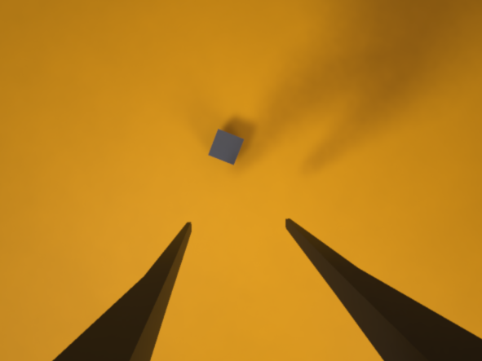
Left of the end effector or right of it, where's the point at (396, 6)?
Right.
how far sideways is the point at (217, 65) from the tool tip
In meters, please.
Left 0.014 m.
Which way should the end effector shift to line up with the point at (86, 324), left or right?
Left.
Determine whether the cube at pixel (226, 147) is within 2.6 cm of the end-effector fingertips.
No.
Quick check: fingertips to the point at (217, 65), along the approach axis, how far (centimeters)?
Approx. 5.3 cm.
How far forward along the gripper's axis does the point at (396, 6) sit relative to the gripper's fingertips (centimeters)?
Approx. 4.9 cm.
